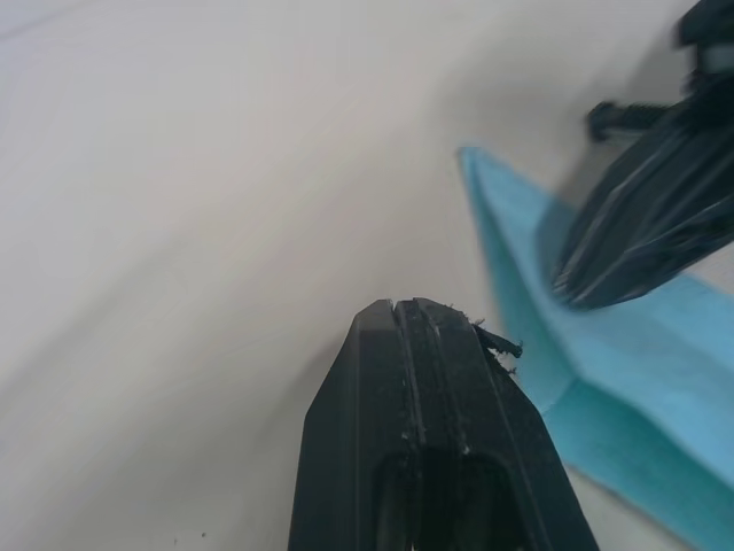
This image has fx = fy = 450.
Along the camera's viewing axis, pixel [334, 383] is 3 inches out.
From the lens, pixel [512, 297] is about 5 inches away.
Of pixel [440, 432] and pixel [539, 307], the one farther from the camera is pixel [539, 307].
Pixel [539, 307] and pixel [655, 169] sit about 2 inches from each other.
The estimated distance from pixel [325, 436] to pixel [516, 271] is 3 inches.
